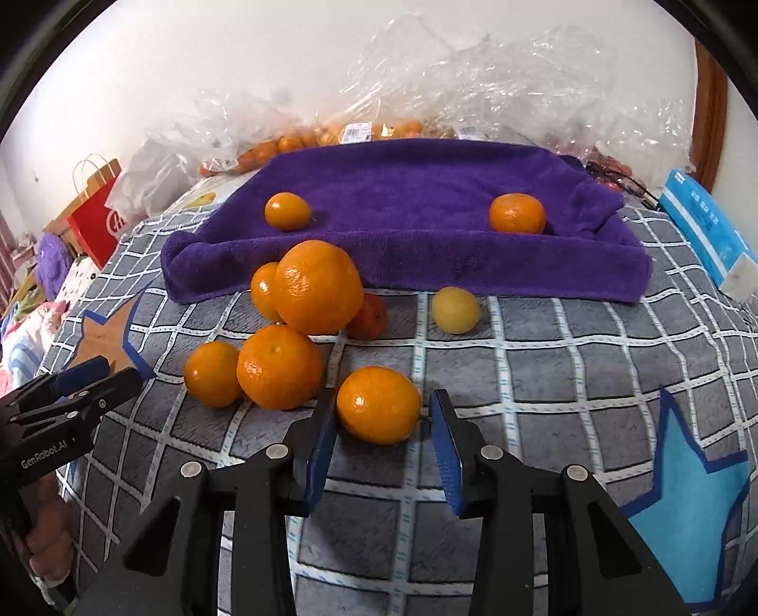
A grasp on the yellow-green fruit at (454, 306) requires a jaw opening of about 2.5 centimetres.
A grasp on the yellow fruit at (377, 403) requires a jaw opening of about 3.2 centimetres.
The distance between the camera and the yellow fruit at (377, 403) comes out to 10.1 centimetres.
The yellow-green fruit at (454, 306) sits 14.2 centimetres from the camera.
